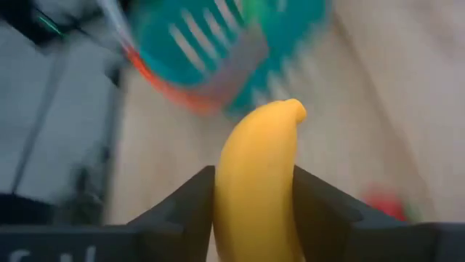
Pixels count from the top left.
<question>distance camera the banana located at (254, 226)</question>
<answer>Estimated at 8.4 centimeters.</answer>
